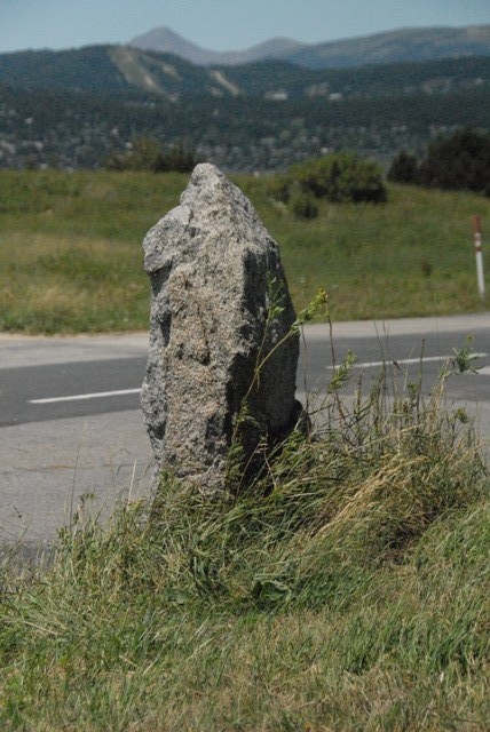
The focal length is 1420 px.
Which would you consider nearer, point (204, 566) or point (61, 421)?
point (204, 566)

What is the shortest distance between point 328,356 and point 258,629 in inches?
352

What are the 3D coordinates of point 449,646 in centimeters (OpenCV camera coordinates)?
(60, 82, 418)

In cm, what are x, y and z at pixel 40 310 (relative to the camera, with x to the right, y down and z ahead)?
(-252, -68, 1755)

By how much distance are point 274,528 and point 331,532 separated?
225 mm

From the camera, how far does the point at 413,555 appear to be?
5211 mm

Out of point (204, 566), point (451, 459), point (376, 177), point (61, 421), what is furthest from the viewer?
point (376, 177)

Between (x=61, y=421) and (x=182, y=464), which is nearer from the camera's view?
(x=182, y=464)

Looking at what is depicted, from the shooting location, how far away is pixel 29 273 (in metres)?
24.1

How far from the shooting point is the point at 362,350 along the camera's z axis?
45.5 ft

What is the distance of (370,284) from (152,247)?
1868 centimetres

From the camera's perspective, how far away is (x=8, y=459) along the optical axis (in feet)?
27.1

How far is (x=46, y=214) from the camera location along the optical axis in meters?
37.9

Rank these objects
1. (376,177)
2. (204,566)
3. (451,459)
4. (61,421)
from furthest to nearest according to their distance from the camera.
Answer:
(376,177)
(61,421)
(451,459)
(204,566)

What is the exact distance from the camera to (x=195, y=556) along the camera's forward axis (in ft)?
16.0

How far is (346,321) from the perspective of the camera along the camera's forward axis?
18.0 m

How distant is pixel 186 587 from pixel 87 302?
48.3 ft

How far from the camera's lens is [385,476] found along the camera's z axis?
17.9 feet

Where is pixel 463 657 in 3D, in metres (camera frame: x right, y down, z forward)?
(0.63, 0.85, 4.14)

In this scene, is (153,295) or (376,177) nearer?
(153,295)

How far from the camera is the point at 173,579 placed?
4781mm

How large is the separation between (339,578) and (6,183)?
39.2 metres

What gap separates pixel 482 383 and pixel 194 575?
7028mm
